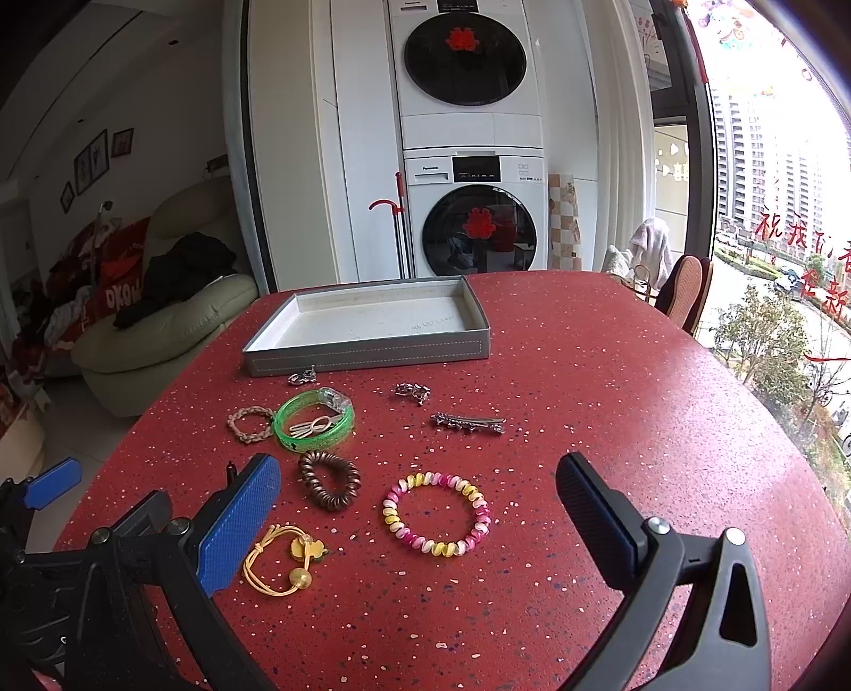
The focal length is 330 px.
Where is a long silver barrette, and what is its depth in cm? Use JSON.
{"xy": [468, 423], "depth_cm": 26.6}
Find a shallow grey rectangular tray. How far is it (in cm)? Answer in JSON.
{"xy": [367, 357], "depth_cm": 36.0}
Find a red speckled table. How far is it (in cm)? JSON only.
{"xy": [612, 372], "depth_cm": 31.5}
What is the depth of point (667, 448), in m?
0.212
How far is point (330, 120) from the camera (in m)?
0.992
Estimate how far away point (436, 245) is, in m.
1.344
